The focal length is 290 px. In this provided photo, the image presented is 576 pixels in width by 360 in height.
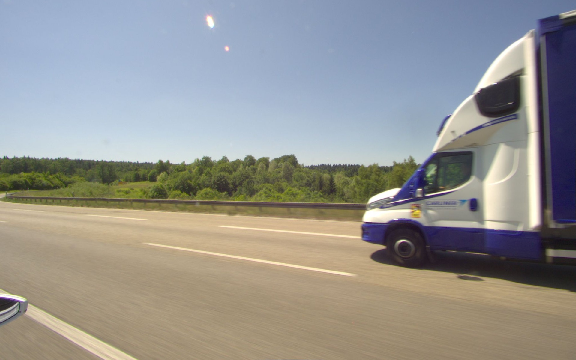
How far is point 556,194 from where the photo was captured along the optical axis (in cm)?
438

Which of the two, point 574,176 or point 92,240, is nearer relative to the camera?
point 574,176

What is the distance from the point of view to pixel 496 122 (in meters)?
4.85

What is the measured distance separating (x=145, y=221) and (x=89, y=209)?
12.9m

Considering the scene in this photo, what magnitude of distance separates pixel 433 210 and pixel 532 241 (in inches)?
57.5

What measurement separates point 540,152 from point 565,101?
0.75m

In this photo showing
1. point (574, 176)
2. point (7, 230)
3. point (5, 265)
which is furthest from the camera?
point (7, 230)

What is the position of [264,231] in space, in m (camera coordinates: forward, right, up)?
(10.45, -0.85, -1.58)

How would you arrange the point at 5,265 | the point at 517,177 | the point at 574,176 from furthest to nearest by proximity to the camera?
the point at 5,265 → the point at 517,177 → the point at 574,176

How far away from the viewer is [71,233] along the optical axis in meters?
10.2

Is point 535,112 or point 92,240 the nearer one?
point 535,112

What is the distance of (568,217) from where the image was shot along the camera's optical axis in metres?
4.31

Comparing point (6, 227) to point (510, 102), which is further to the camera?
point (6, 227)

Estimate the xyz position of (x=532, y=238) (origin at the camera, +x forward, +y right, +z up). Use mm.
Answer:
(4602, 3806, -793)

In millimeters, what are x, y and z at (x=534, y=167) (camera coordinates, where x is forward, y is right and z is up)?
(4635, 3873, 270)

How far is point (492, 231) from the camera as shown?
487cm

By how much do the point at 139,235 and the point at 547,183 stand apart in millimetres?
10365

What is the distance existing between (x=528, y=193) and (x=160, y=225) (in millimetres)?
11936

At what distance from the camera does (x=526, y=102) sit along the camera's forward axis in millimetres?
4579

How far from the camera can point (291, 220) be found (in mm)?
14270

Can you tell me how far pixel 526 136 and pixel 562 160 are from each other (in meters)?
0.58

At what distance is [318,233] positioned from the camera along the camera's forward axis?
10.1m

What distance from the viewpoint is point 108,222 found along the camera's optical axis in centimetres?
1343
